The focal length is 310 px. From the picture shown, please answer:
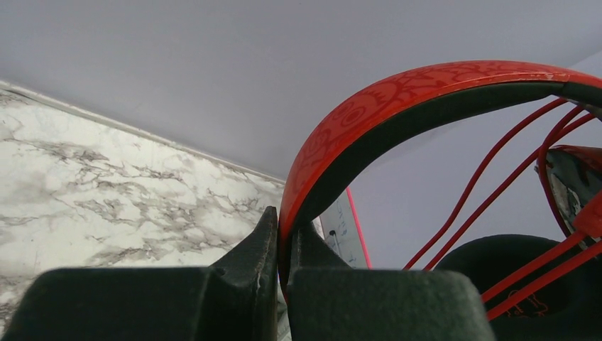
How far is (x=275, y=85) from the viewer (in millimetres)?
597

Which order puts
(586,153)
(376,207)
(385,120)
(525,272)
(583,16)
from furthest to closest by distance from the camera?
(376,207), (583,16), (525,272), (586,153), (385,120)

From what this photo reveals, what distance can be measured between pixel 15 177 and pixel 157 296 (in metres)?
0.565

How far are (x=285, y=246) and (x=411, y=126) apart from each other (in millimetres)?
55

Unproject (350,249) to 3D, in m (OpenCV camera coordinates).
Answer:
(0.102, 0.165, 0.672)

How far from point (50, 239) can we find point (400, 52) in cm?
64.9

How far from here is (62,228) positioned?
1.471 feet

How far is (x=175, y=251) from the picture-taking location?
22.22 inches

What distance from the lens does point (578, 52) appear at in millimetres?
674

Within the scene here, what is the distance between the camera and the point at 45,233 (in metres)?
0.430

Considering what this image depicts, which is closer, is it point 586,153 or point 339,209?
point 586,153

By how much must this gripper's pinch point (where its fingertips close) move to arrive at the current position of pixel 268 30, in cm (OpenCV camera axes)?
(-4.9, -25.0, 34.1)

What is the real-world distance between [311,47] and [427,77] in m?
0.474

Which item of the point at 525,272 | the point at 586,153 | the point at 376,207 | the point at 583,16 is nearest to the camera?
the point at 586,153

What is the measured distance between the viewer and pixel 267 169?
85.9 centimetres

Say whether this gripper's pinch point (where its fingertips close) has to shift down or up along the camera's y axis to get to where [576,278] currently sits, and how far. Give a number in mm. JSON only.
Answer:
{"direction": "down", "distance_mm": 33}

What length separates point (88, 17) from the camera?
42.4cm

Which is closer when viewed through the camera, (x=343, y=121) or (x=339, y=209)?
(x=343, y=121)

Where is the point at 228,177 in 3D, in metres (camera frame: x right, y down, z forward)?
(-0.187, 0.008, 0.758)

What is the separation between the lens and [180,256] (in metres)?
0.570

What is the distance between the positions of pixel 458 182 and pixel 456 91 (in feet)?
2.670

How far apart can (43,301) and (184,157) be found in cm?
69.6

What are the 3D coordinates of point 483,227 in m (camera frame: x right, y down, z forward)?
(0.445, 0.133, 0.757)

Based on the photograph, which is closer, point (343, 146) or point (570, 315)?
point (343, 146)

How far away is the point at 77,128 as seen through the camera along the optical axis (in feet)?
1.740

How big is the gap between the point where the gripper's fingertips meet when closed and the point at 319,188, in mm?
47

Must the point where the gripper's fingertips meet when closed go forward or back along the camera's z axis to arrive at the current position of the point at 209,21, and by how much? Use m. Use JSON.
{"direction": "forward", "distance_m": 0.312}
